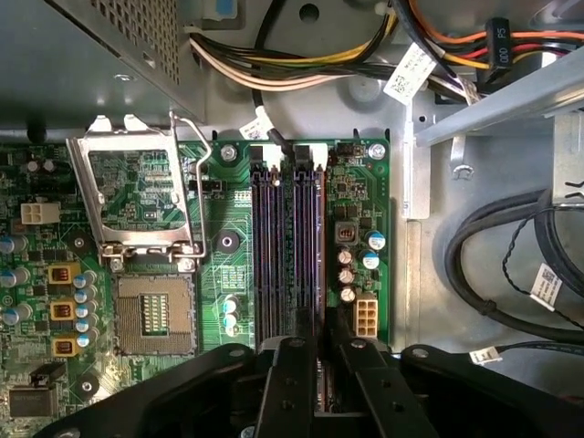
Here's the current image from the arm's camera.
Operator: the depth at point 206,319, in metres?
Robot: 0.182m
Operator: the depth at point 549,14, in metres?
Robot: 0.149m
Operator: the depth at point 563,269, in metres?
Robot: 0.163m
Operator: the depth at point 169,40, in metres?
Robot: 0.133m
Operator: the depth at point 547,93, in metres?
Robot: 0.085m
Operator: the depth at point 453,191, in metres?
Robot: 0.191m
